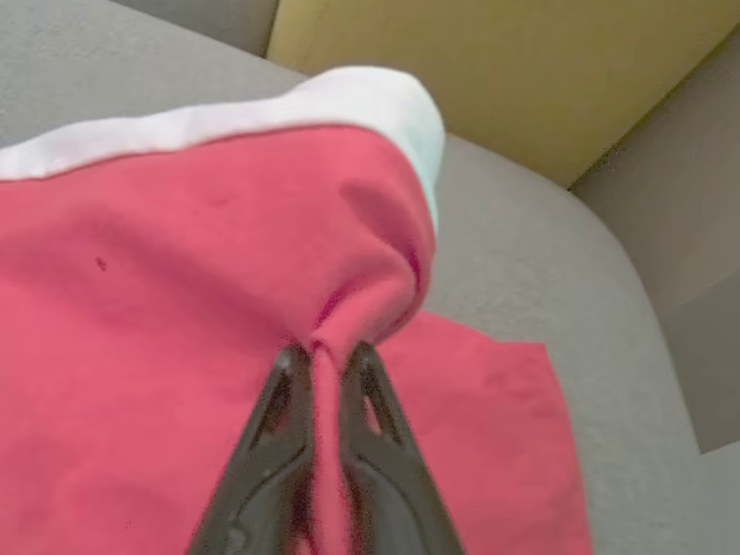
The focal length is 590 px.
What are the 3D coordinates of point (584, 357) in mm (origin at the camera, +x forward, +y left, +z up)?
(375, -132, -50)

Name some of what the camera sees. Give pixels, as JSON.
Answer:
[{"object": "garment", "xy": [53, 369]}]

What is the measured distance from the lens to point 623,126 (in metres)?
0.469

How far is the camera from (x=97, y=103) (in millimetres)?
315

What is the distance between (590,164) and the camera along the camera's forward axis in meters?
0.498

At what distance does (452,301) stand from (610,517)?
138 mm

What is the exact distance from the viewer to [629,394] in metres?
0.374

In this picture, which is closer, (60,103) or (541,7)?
(60,103)

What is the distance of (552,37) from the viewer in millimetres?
422

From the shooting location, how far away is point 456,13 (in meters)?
0.419

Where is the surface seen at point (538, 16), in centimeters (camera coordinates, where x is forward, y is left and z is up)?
(41.2, -11.1, 17.4)

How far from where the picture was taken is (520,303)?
37.5 centimetres

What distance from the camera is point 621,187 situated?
54.0 centimetres

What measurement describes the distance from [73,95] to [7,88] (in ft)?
0.109

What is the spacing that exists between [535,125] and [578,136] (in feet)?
0.115

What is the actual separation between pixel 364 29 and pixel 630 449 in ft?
1.110
